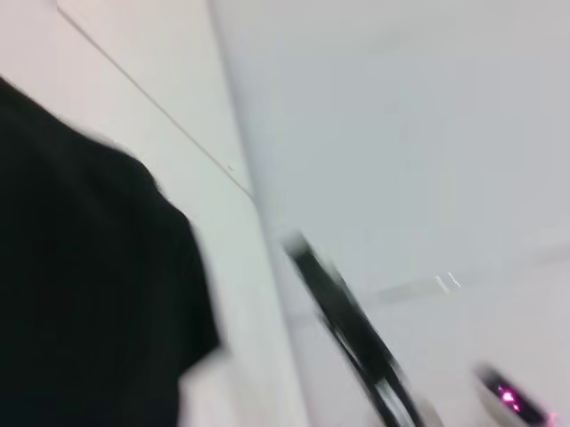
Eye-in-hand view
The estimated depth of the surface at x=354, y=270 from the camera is 74.2 centimetres.
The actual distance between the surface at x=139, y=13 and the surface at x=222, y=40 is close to 30.1 centimetres.
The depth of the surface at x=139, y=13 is 53.7 centimetres.
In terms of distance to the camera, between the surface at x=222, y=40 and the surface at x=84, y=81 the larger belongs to the surface at x=222, y=40.
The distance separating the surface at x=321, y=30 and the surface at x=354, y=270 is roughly 35.1 centimetres.
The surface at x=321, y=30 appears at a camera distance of 79.1 centimetres.
